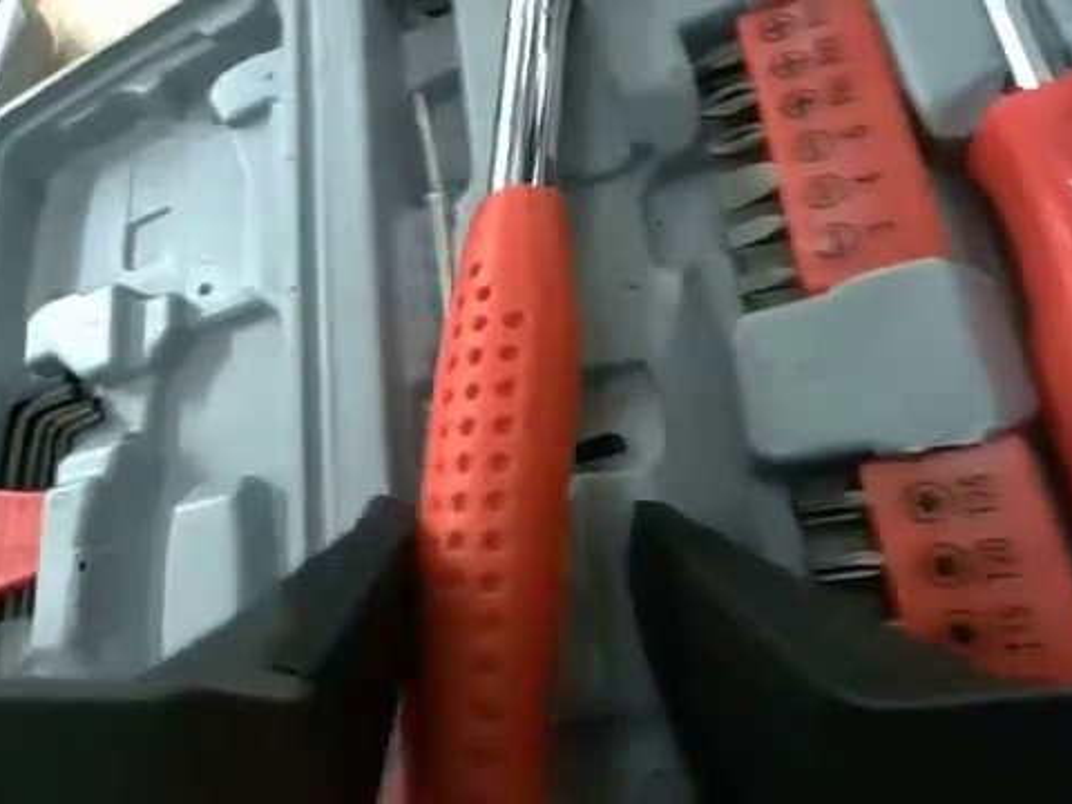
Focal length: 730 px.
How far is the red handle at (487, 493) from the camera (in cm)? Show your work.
Actual size ~ 1.7 cm
Endpoints: (424, 489), (566, 500)
Size in pixels = sqrt((566 - 424)**2 + (500 - 489)**2) = 142 px
Distance = focal length * actual size / size in pixels = 730 * 1.7 / 142 = 8.7 cm
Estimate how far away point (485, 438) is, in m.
0.087
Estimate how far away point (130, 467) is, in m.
0.159
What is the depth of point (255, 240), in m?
0.160
